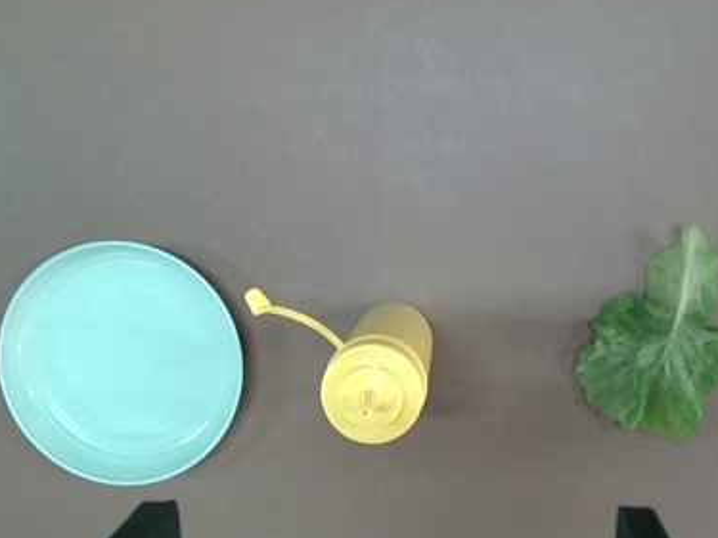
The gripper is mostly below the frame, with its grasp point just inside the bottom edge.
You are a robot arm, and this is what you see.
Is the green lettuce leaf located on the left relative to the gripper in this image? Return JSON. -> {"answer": false}
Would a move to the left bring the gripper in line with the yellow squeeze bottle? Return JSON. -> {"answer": true}
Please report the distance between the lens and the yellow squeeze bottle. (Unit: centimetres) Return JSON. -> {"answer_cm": 43.3}
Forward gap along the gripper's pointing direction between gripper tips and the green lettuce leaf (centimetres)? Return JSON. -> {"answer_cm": 41.0}
